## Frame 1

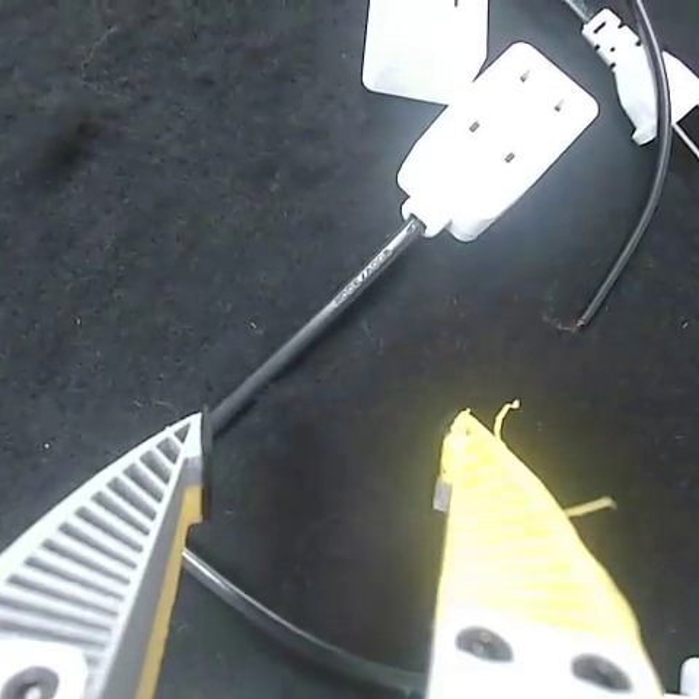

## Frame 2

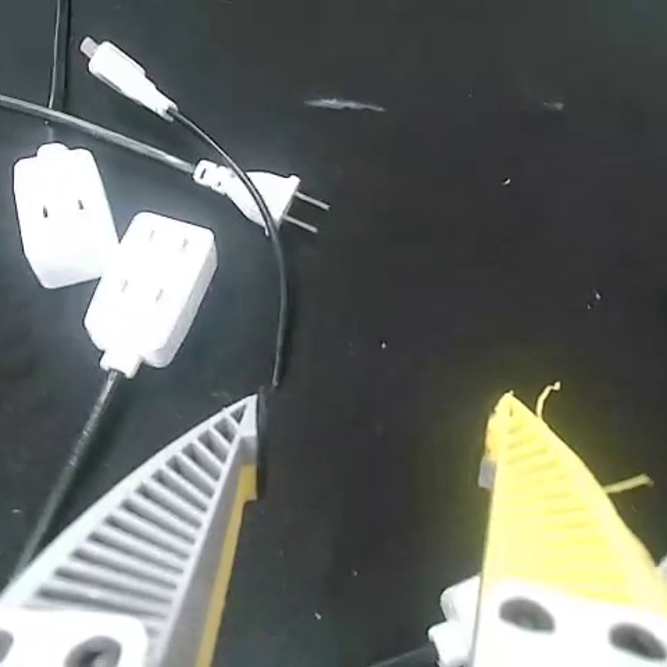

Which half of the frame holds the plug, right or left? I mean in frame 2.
Left.

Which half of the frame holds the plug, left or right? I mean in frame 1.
Right.

